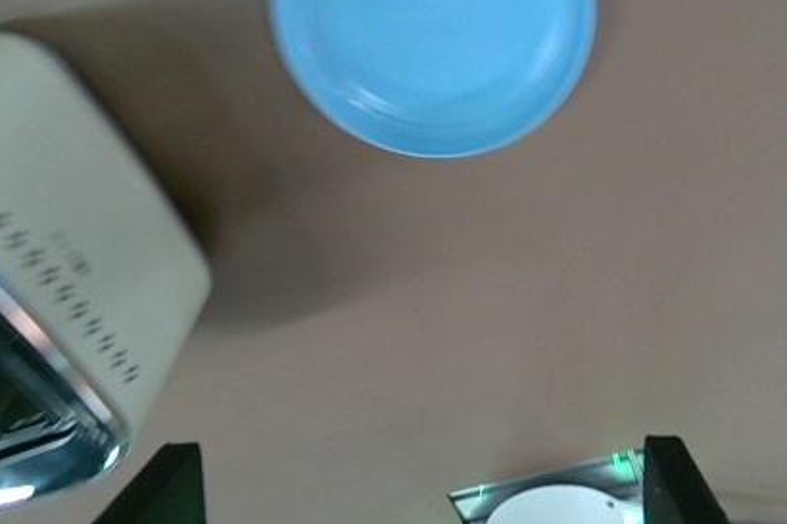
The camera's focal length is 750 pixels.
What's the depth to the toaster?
~40.1 centimetres

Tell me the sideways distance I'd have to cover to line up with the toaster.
23.0 centimetres left

